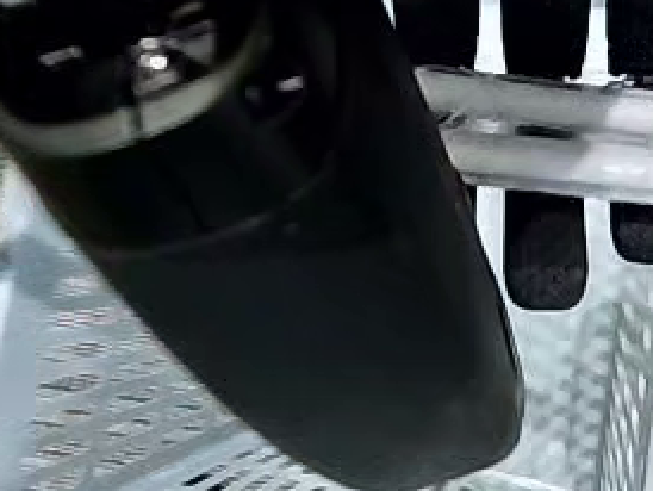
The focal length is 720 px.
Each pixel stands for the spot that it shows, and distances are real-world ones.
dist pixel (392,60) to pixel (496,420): 0.06 m.
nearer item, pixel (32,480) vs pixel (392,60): Pixel (392,60).
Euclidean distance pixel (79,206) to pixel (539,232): 0.08 m.
